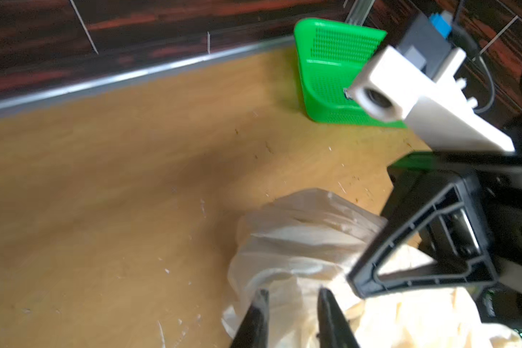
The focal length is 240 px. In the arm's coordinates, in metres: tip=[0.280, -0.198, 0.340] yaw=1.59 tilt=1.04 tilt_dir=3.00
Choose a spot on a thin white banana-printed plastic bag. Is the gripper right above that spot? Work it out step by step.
Thin white banana-printed plastic bag: pixel (303, 239)
Going straight down, the gripper lands at: (232, 316)
Gap right in the picture ≈ 0.024 m
Gap up in the picture ≈ 0.038 m
Picture right, in the arm's axes = (cos(yaw), sin(yaw)) = (cos(1.59), sin(1.59)) = (-0.019, 1.000)
Picture up, in the arm's axes = (-sin(yaw), cos(yaw)) = (-1.000, -0.019)
Move = gap right * picture right + gap up * picture up = 0.024 * (-0.019, 1.000) + 0.038 * (-1.000, -0.019) = (-0.038, 0.023) m
New position = tip + move = (0.280, -0.198) + (-0.038, 0.023) = (0.242, -0.175) m
Distance to move = sqrt((-0.038)^2 + 0.023^2) = 0.044 m
Lined up (within 0.02 m)? 0.044 >= 0.02, so no
